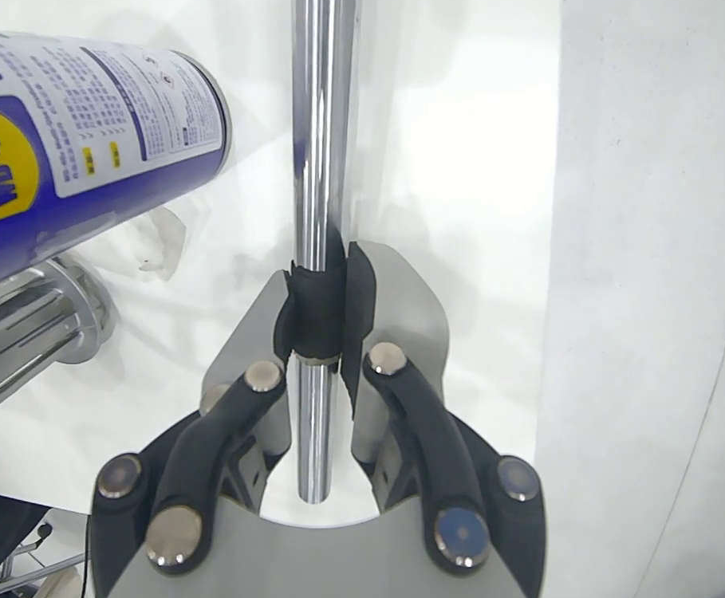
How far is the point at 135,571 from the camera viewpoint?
0.055 m

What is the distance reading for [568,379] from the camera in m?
0.819

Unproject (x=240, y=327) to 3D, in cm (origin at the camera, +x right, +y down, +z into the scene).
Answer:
(-3.3, 0.9, 10.1)

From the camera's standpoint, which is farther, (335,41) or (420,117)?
(420,117)

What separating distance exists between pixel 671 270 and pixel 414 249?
0.760 meters

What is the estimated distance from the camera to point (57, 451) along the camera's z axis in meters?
0.242

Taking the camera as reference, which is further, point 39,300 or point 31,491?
point 31,491

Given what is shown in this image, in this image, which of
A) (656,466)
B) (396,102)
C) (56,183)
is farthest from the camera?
(656,466)

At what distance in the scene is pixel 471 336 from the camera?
146mm

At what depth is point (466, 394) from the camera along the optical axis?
0.161 m

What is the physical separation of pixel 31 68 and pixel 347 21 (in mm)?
60

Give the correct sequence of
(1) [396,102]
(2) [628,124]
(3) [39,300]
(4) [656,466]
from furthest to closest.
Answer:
(4) [656,466] > (2) [628,124] > (3) [39,300] > (1) [396,102]

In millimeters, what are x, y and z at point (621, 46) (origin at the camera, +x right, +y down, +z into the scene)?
(396, -377, 549)

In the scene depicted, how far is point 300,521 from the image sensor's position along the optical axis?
226 millimetres

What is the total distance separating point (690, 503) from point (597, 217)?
0.719 meters

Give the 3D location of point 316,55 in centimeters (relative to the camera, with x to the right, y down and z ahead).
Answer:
(-1.0, -5.1, 7.7)

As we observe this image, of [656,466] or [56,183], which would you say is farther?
[656,466]

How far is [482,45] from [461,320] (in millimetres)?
89

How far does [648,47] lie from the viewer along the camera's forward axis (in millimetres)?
544

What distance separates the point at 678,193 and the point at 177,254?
77.8 cm

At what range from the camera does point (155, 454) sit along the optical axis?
0.241 feet

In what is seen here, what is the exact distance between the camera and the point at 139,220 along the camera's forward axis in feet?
0.464

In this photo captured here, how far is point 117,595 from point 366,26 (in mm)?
128
